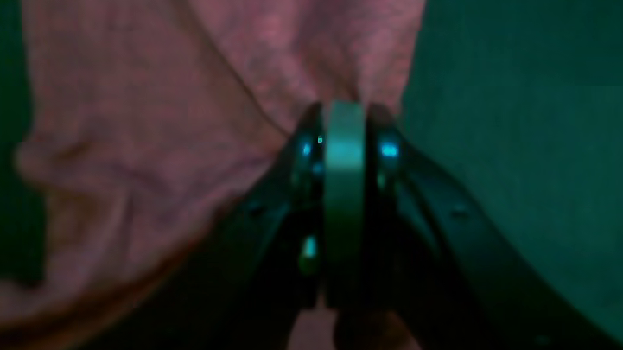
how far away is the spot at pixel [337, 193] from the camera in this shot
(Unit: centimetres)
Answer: 9.0
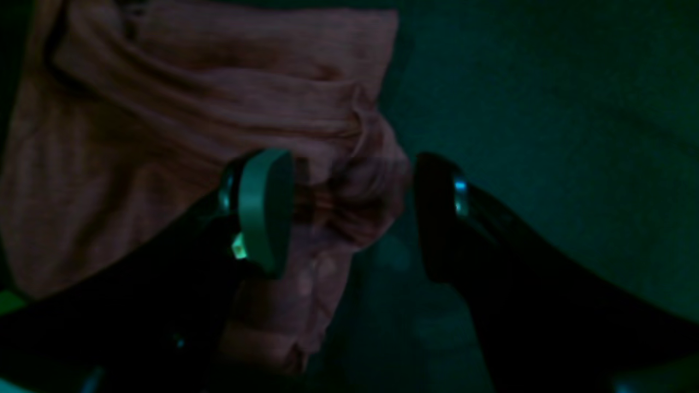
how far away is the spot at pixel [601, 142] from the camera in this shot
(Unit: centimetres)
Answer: 15.5
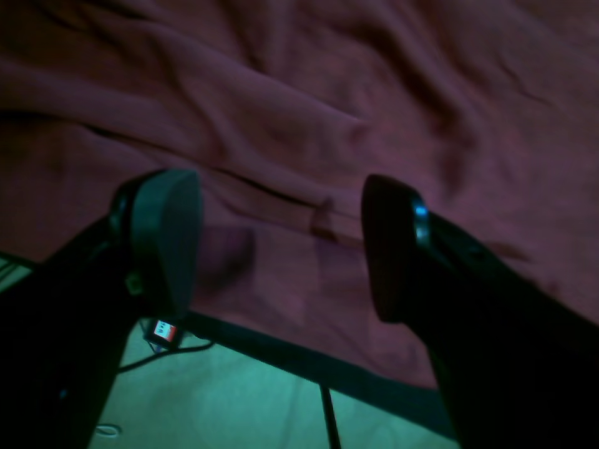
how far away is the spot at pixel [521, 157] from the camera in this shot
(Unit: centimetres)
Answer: 16.4
